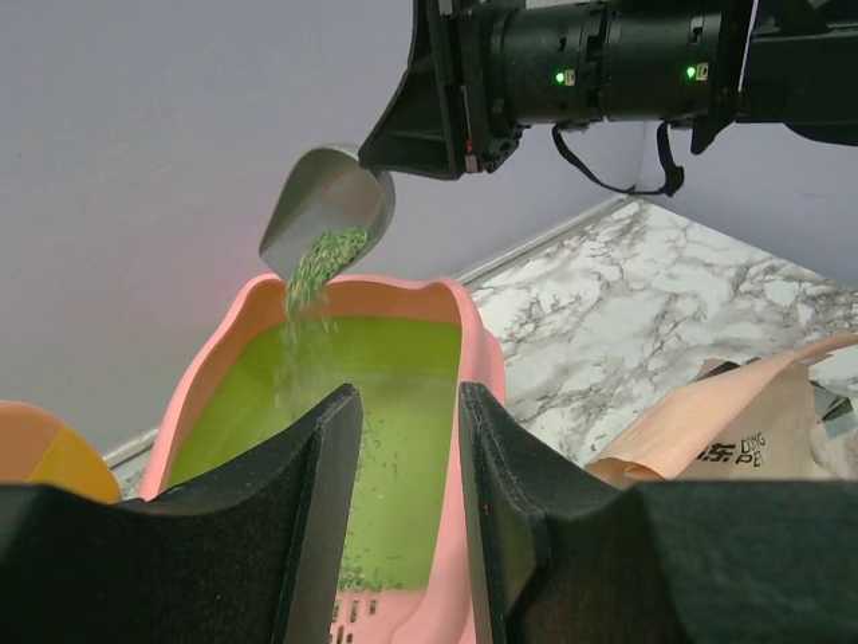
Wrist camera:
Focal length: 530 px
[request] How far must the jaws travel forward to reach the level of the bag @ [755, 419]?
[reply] 44 mm
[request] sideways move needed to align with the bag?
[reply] right 162 mm
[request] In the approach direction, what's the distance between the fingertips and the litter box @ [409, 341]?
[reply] 277 mm
